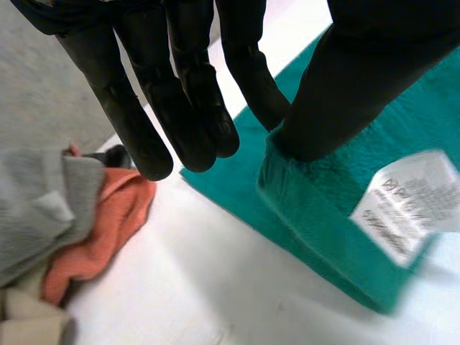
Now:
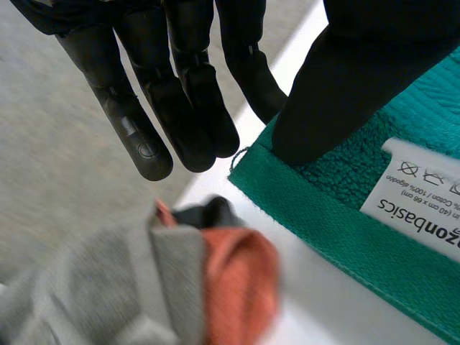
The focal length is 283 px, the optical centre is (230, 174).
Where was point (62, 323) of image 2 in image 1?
[2, 176]
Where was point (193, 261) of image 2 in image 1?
[93, 180]
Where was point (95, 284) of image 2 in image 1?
[13, 182]
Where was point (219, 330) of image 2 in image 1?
[103, 227]
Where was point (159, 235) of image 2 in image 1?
[69, 160]
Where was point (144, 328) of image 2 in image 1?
[52, 196]
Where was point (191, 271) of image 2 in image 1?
[90, 186]
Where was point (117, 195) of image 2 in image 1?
[31, 139]
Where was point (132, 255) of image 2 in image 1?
[46, 169]
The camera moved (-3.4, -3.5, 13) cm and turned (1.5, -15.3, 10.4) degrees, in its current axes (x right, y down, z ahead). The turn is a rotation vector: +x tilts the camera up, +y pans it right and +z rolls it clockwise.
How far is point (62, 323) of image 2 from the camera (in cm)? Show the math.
Match in image 1: (2, 176)
Lens distortion: small
Without the rotation = (2, 176) rotated by (-1.5, 15.3, -10.4) degrees = (110, 211)
Parallax in y = 211 − 323 = -112 px
Pixels from centre = 211 − 174 = 37 px
Depth = (focal length × move down − pixels from centre × move ahead) ÷ parallax = (283 × (-3.5) − 37 × 13) ÷ (-112) = (-990.5 − 481) ÷ (-112) = -1471.5 ÷ (-112) = 13.1 cm
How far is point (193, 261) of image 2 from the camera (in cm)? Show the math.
Match in image 1: (93, 180)
Lens distortion: small
Without the rotation = (93, 180) rotated by (-1.5, 15.3, -10.4) degrees = (180, 203)
Parallax in y = 203 − 261 = -58 px
Pixels from centre = 203 − 174 = 29 px
Depth = (focal length × move down − pixels from centre × move ahead) ÷ parallax = (283 × (-3.5) − 29 × 13) ÷ (-58) = (-990.5 − 377) ÷ (-58) = -1367.5 ÷ (-58) = 23.6 cm
